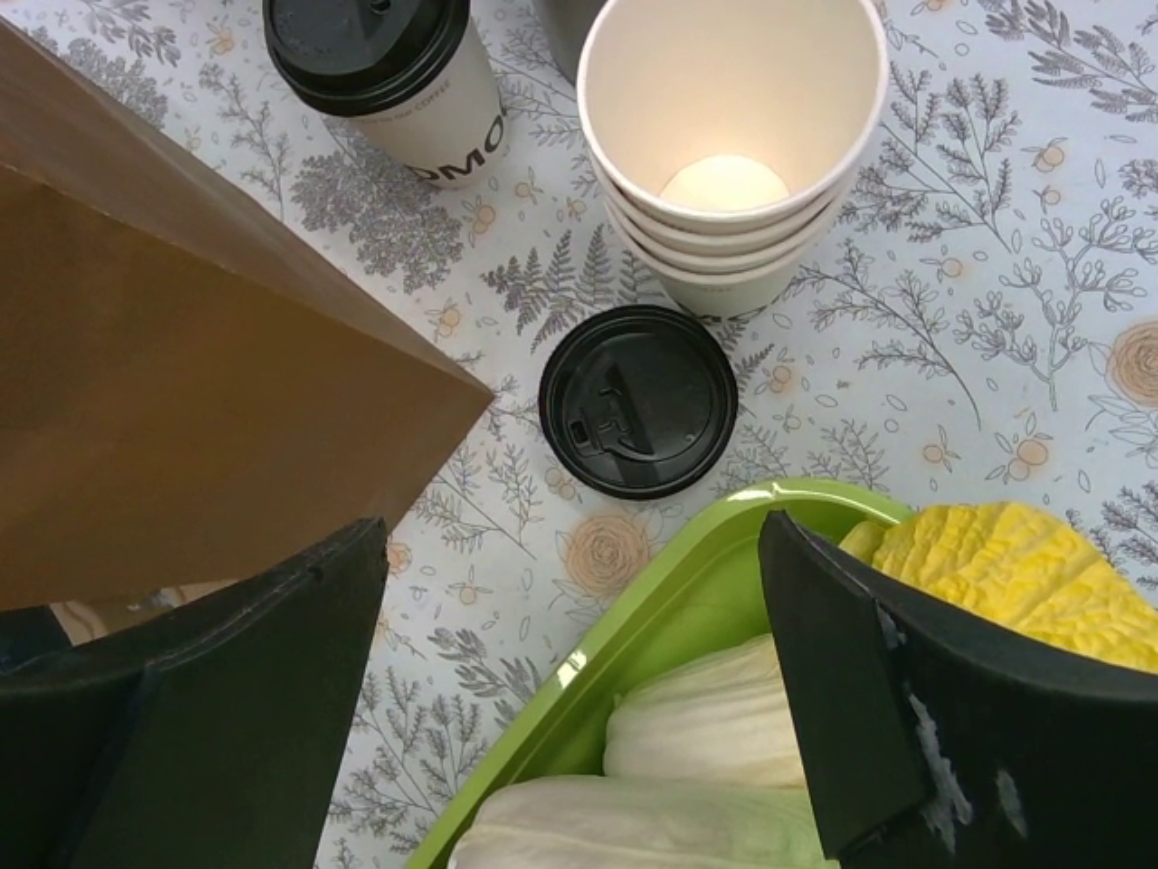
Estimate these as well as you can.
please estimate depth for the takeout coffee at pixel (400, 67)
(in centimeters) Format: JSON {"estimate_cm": 28}
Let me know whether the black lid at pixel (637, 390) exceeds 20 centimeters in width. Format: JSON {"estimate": false}
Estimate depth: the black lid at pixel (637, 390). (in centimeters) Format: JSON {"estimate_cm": 35}
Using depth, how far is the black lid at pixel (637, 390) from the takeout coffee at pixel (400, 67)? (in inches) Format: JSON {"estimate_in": 7}
